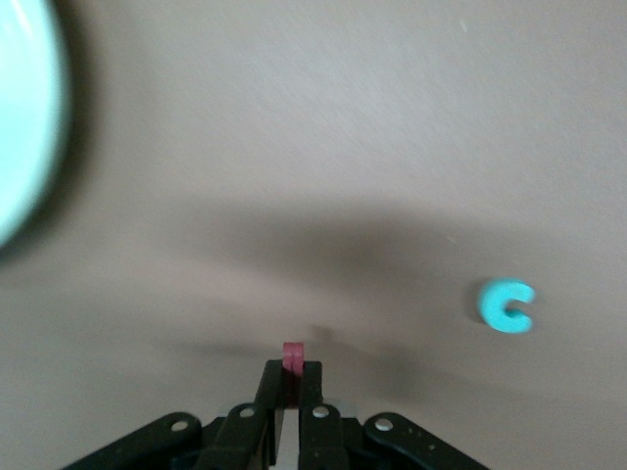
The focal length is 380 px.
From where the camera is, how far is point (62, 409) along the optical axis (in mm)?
218

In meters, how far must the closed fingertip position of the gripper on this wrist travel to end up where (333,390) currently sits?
0.04

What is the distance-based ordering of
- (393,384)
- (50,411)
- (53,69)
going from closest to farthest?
(53,69)
(393,384)
(50,411)

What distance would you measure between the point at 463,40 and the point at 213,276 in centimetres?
15.9

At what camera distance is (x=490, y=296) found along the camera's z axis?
0.571ft

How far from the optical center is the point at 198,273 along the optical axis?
194 millimetres

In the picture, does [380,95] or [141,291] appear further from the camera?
[141,291]

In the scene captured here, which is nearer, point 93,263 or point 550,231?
point 550,231

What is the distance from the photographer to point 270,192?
0.598ft

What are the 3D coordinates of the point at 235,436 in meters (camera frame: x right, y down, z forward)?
(-0.022, 0.054, 0.103)

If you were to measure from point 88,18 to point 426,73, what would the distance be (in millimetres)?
157

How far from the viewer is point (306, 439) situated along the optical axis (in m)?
0.10

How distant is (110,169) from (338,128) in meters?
0.11

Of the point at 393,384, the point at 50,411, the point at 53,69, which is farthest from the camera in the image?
the point at 50,411

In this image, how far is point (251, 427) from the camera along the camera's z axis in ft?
0.36

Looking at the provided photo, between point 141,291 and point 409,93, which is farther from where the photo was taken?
point 141,291

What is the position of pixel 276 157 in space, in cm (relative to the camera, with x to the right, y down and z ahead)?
(-1.9, -3.9, 17.9)

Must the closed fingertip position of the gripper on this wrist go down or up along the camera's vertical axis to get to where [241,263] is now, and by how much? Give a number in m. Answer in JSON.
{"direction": "up", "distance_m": 0.050}

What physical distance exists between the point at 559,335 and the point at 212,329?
0.17 meters

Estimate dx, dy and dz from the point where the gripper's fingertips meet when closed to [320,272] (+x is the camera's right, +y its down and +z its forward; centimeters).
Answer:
(1.2, -4.6, 2.3)

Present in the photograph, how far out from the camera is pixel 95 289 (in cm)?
20.1

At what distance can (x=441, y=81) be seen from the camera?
0.543 feet

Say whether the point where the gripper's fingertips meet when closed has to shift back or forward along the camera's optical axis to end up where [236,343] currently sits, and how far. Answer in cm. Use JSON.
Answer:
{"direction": "forward", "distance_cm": 3.5}

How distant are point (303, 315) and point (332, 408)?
7.5cm

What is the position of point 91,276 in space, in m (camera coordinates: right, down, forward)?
(-0.119, 0.020, 0.199)

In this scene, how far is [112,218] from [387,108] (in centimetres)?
14.6

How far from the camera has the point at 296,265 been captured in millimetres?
188
